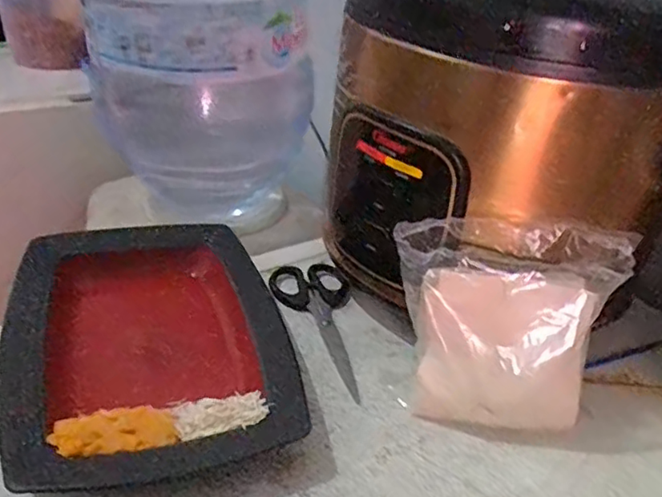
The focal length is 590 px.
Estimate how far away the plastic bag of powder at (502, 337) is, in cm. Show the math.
Opposite edges: (394, 238), (639, 238)
True size ≈ 15.2 cm
Apparent size = 639 − 394 = 245 px
Depth = focal length × true size ÷ apparent size = 590 × 15.2 ÷ 245 = 36.6 cm
